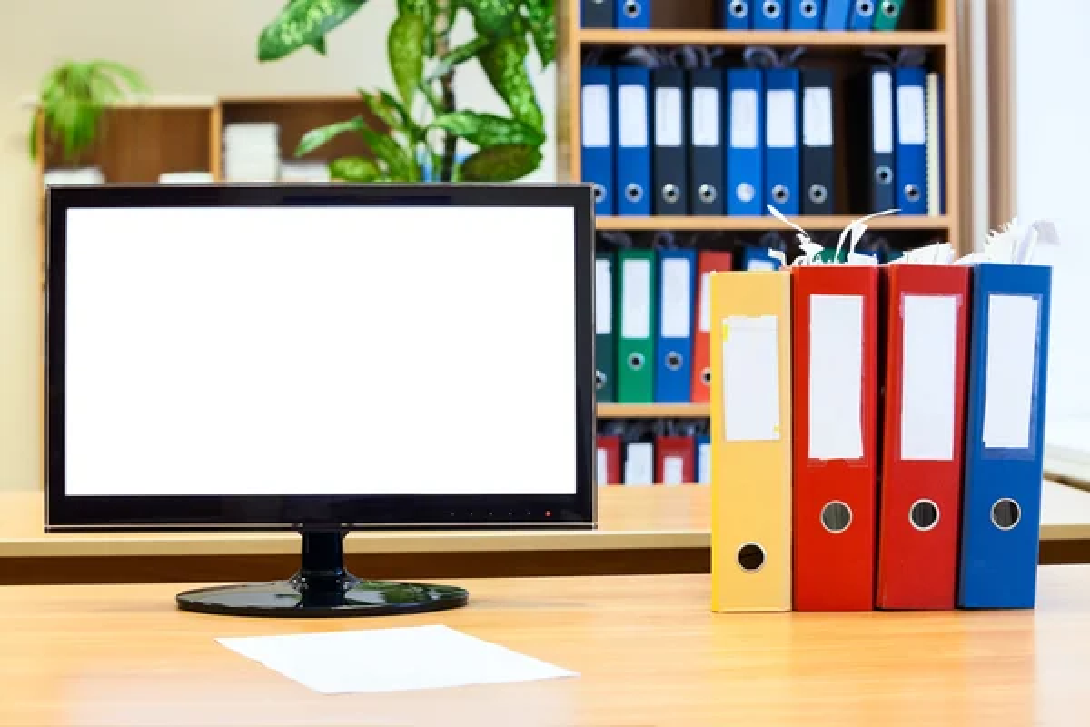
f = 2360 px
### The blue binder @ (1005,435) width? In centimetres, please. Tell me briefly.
Maybe 7 cm.

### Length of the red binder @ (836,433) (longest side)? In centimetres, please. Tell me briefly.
33 cm or so.

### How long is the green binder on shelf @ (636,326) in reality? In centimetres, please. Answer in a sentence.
It measures roughly 29 cm.

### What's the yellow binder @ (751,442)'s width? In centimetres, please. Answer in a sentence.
It measures about 7 cm.

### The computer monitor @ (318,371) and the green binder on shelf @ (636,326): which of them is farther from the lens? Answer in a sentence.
The green binder on shelf lies farther out.

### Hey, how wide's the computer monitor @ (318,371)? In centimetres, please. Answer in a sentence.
I'd put it at 53 cm.

